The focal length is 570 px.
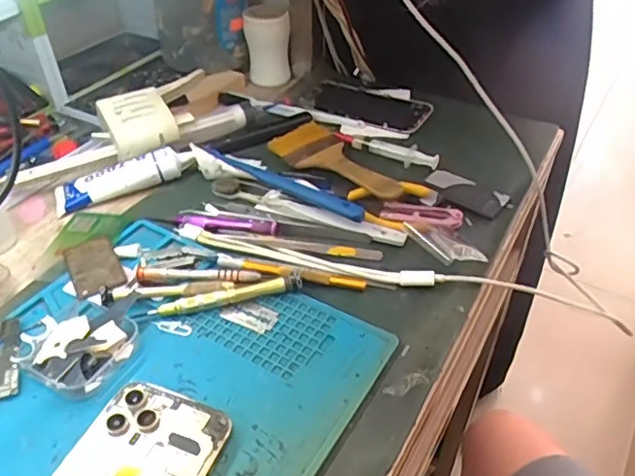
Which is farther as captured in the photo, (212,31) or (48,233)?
(212,31)

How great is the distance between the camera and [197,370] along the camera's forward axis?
374mm

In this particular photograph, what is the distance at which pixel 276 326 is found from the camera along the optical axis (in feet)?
1.321

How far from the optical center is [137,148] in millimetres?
529

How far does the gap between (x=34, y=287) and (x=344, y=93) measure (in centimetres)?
41.3

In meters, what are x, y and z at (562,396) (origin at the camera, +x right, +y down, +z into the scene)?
(0.709, 0.459, 1.648)

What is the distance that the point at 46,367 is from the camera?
362mm

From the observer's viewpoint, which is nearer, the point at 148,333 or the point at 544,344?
the point at 148,333

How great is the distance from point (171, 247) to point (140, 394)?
0.473 feet

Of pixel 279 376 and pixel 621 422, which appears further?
pixel 621 422

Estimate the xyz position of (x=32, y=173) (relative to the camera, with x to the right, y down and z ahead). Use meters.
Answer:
(-0.255, -0.058, 0.509)

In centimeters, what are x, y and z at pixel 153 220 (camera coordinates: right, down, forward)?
(-14.1, -1.5, 48.9)

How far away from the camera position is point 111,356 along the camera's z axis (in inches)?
14.85

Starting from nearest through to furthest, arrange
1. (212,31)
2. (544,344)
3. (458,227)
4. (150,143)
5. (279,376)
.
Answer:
(279,376), (458,227), (150,143), (212,31), (544,344)

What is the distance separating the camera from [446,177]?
0.542 meters

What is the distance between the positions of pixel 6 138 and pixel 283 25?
321mm

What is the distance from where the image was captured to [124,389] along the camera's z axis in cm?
35.1

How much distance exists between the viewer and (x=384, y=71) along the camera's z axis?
659mm

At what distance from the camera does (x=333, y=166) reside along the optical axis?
1.766 ft

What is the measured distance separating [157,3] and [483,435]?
24.77 inches

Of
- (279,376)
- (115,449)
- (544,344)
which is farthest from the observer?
(544,344)

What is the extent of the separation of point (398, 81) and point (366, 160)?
12.9cm

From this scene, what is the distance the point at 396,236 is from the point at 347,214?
0.045 meters
